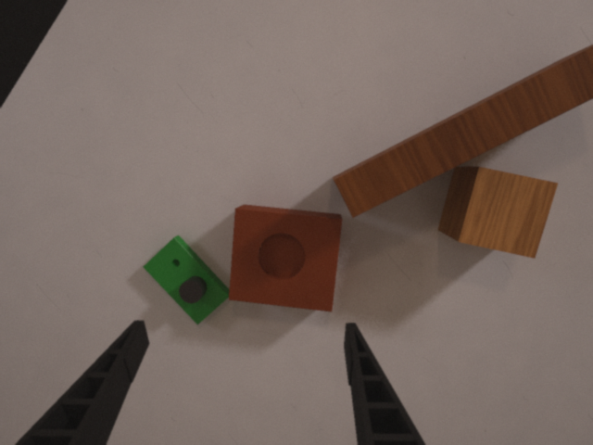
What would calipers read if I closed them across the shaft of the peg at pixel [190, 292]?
Approximately 2 cm.
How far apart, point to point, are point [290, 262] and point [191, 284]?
Approximately 10 cm.
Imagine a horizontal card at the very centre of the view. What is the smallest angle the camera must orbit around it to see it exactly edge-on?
Approximately 81 degrees.
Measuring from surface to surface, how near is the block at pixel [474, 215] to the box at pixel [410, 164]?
Approximately 1 cm.
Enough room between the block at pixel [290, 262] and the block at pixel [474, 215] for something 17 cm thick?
Nope.
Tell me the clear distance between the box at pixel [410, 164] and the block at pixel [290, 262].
Approximately 1 cm.
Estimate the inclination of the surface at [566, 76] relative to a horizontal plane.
Approximately 0 degrees.
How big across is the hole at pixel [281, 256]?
Approximately 4 cm.
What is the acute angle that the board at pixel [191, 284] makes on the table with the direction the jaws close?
Approximately 47 degrees.
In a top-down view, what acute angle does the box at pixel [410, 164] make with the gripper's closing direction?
Approximately 28 degrees.
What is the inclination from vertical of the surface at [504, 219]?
Approximately 90 degrees.
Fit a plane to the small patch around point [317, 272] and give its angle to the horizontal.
Approximately 0 degrees.
